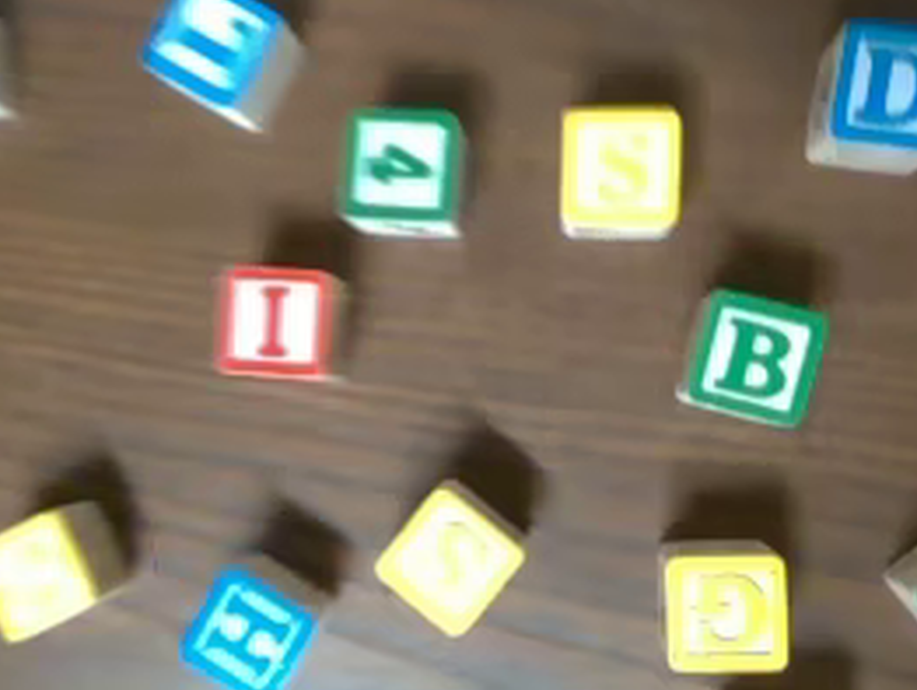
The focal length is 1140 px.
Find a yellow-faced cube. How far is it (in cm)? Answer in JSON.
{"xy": [449, 562], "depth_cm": 30.9}
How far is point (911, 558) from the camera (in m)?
0.309
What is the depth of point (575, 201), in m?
0.300
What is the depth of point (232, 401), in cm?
34.9
